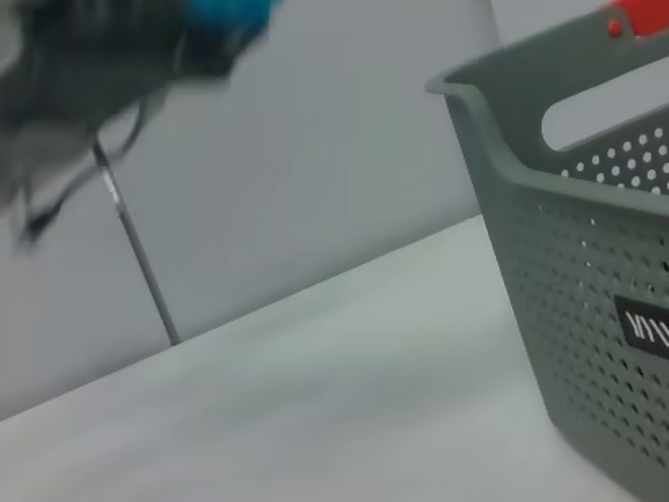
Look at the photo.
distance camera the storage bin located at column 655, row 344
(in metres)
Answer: ~0.374 metres
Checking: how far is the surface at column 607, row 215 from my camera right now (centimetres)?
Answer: ~36.5 centimetres
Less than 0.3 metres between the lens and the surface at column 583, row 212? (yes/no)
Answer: no
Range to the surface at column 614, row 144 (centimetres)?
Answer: ~54.5 centimetres
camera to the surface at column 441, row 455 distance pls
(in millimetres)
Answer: ~545 millimetres
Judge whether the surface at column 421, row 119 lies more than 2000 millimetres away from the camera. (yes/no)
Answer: no
